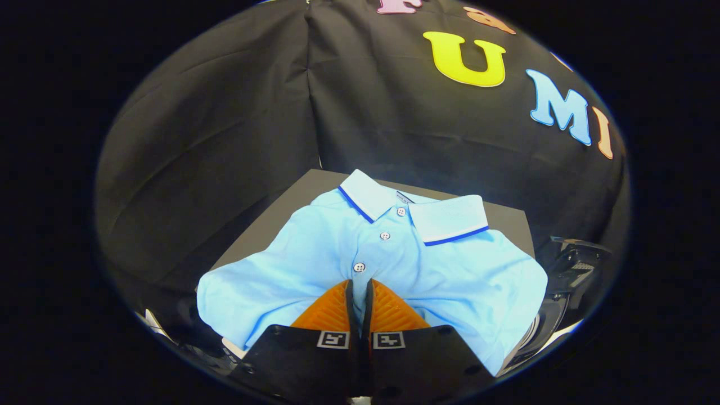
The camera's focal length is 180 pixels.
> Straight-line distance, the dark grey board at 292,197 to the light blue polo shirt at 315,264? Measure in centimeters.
~16.5 centimeters
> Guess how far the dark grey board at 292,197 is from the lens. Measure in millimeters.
~296 millimeters
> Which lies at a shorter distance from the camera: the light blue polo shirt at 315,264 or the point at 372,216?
the light blue polo shirt at 315,264
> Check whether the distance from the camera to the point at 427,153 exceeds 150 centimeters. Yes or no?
no
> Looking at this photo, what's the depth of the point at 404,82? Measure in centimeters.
~50.2 centimeters
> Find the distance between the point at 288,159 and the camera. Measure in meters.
~0.646 meters
